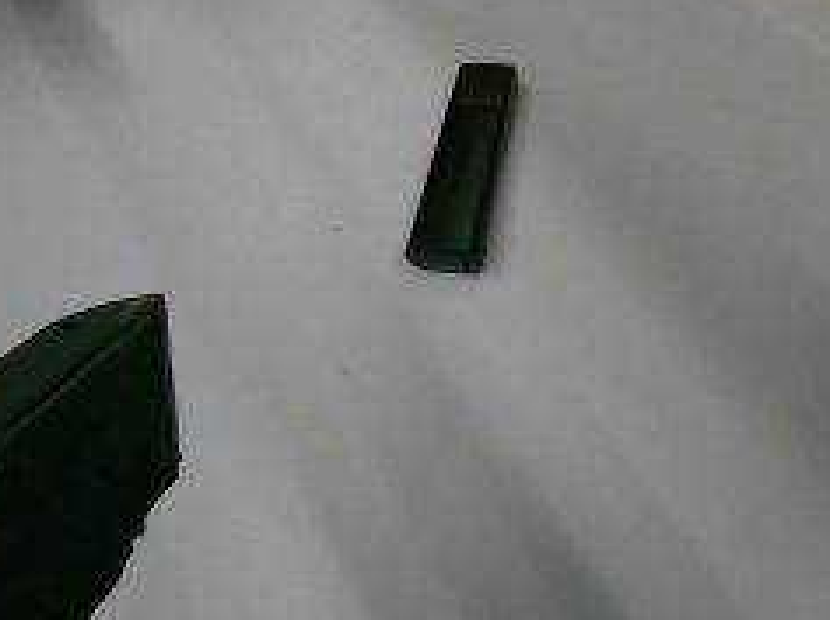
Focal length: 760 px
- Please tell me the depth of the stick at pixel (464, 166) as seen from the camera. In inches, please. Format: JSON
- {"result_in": 7.4}
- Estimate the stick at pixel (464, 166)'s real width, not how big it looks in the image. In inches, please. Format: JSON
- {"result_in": 0.7}
